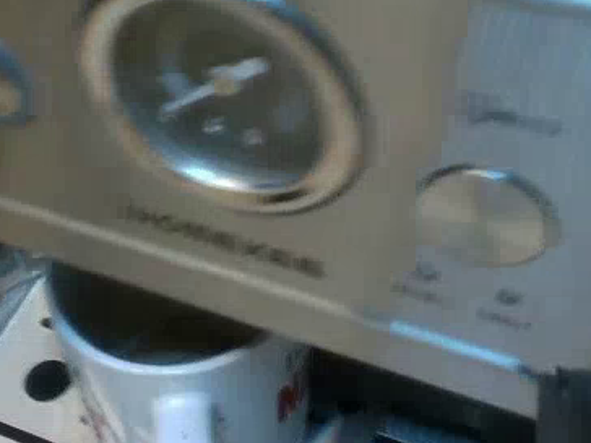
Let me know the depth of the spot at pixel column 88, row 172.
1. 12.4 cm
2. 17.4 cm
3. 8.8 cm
2
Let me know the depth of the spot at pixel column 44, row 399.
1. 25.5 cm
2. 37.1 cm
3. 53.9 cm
2
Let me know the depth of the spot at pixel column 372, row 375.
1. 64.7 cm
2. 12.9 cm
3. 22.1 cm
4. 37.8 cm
4
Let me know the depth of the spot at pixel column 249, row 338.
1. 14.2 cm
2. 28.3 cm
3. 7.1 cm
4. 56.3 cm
2
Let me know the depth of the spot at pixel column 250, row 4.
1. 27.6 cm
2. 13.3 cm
2
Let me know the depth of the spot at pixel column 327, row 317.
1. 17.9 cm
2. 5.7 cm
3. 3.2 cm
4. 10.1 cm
1
